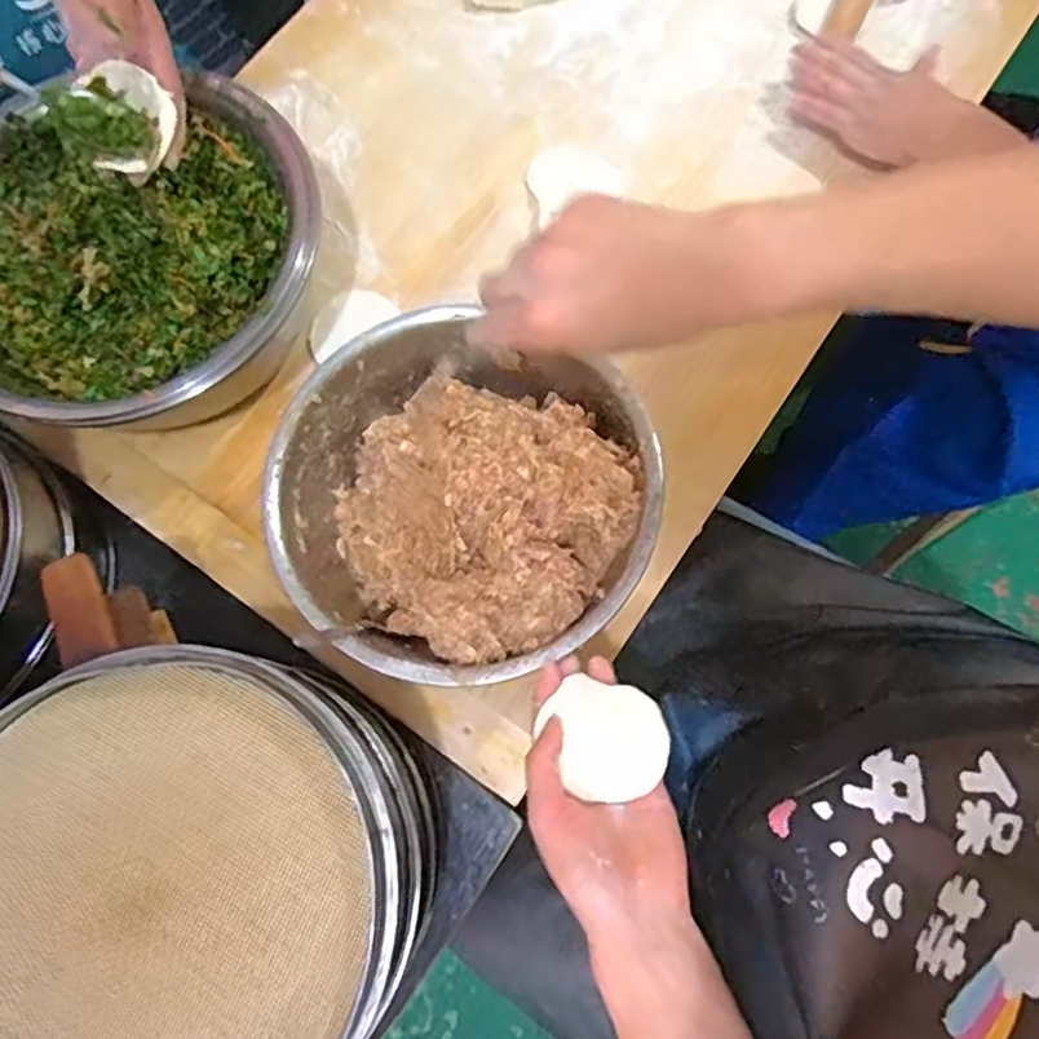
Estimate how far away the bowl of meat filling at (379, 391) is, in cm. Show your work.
Edge pixels: (262, 494), (664, 494)
Actual size ≈ 29.1 cm
Apparent size = 664 - 262 = 402 px
Focal length ≈ 740 px
Distance from the camera = focal length × actual size / apparent size = 740 × 29.1 / 402 = 53.6 cm
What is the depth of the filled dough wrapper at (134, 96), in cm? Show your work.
Edge pixels: (131, 63), (131, 182)
Actual size ≈ 7.9 cm
Apparent size = 182 - 63 = 119 px
Distance from the camera = focal length × actual size / apparent size = 740 × 7.9 / 119 = 49.1 cm
